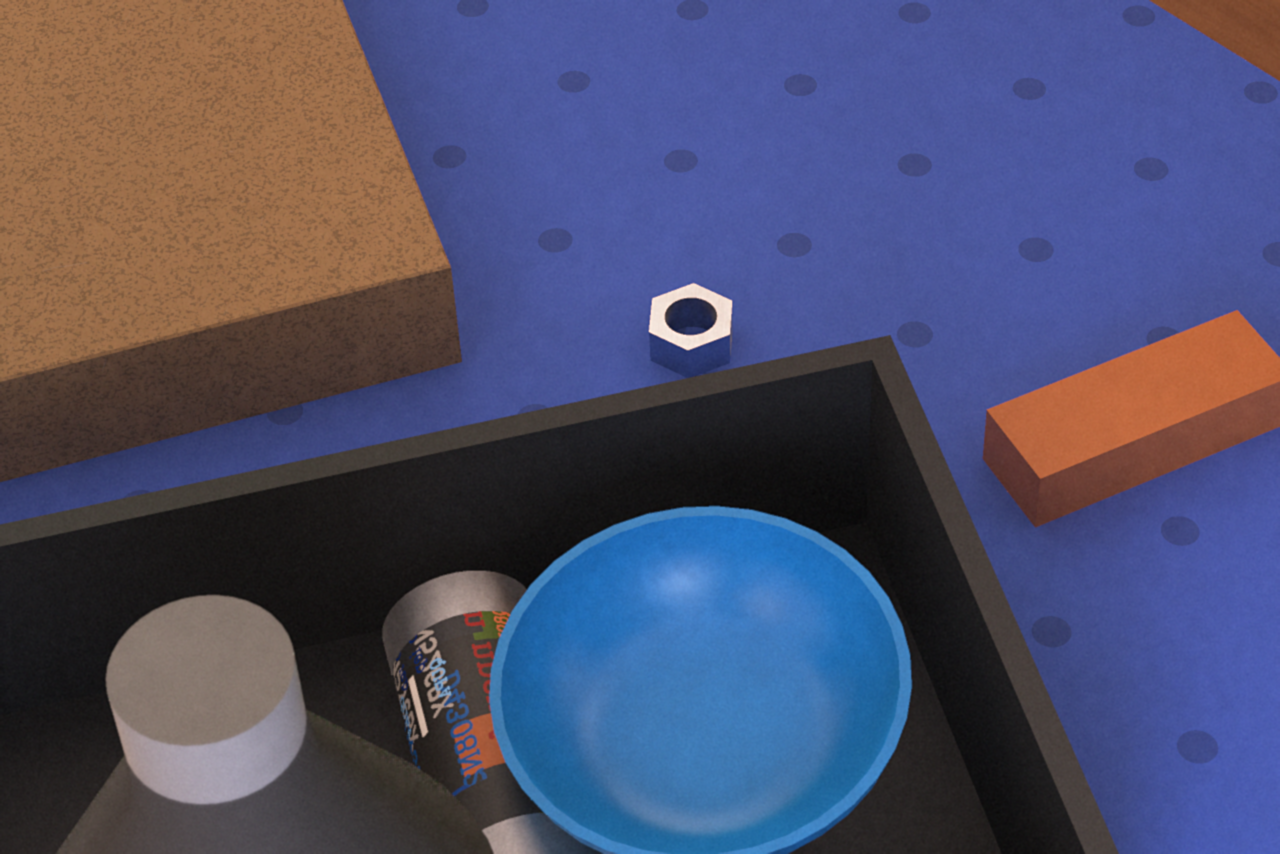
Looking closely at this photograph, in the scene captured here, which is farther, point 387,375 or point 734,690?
point 387,375

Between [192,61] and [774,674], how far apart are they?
0.318m

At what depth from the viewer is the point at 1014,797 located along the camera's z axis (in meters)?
0.770

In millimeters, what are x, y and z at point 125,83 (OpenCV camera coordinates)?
(-171, -114, 961)

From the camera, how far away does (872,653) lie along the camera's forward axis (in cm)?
77.5

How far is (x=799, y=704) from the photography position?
0.786 metres

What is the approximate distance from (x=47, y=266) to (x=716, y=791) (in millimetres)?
286

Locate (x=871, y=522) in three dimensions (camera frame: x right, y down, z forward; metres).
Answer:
(0.070, 0.029, 0.871)

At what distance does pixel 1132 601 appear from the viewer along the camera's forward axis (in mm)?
858

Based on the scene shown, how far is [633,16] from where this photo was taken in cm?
104.4

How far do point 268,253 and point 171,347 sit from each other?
4.5 cm

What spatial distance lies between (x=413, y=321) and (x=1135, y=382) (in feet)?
0.738

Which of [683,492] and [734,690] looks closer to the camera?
[734,690]

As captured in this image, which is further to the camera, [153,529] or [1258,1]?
[1258,1]

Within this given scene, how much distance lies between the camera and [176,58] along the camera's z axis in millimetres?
969

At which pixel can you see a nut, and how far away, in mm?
(691, 313), 935 mm

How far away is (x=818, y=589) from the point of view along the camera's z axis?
78.9 centimetres

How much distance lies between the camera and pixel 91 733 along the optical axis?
0.835 m
